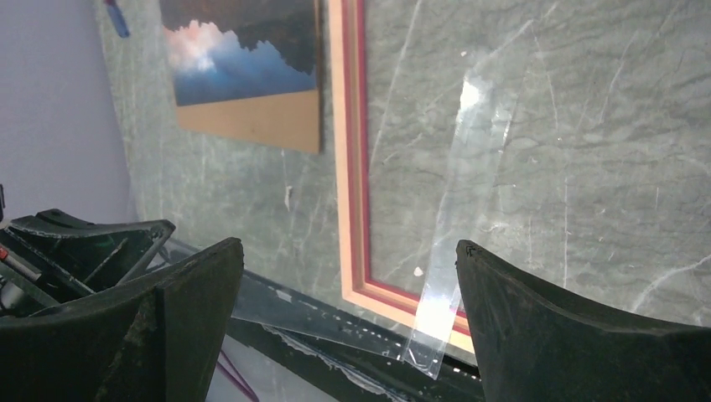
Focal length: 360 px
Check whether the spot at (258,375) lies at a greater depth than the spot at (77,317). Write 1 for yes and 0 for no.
1
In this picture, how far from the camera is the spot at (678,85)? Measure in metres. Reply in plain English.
The distance between the camera and the spot at (678,85) comes out to 0.188 metres.
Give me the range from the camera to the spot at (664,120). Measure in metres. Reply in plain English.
In camera coordinates, the spot at (664,120) has a depth of 0.195 metres.
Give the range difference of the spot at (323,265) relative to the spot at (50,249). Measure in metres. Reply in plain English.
Compared with the spot at (50,249), the spot at (323,265) is farther from the lens by 0.099 metres.
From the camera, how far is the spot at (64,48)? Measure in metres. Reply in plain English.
Relative to the camera, the spot at (64,48) sits at a depth of 0.655 metres.
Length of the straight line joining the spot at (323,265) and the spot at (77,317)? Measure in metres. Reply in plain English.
As the crow flies, the spot at (323,265) to the spot at (77,317) is 0.343 metres.
